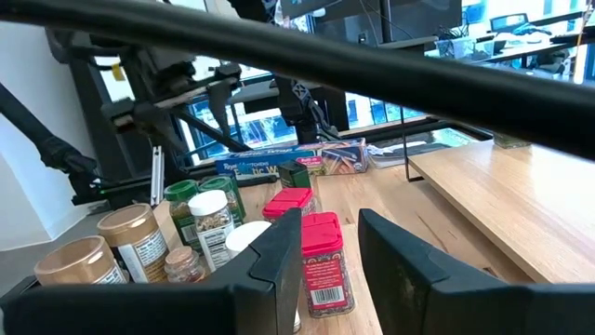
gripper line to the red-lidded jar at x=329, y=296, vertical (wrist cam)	down by 6.2 in
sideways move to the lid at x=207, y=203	left by 4.8 in
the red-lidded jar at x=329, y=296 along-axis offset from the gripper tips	5.1 in
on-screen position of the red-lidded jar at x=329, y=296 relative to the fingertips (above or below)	below
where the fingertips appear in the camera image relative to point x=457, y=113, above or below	below
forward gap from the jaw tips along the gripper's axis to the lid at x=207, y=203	8.4 in
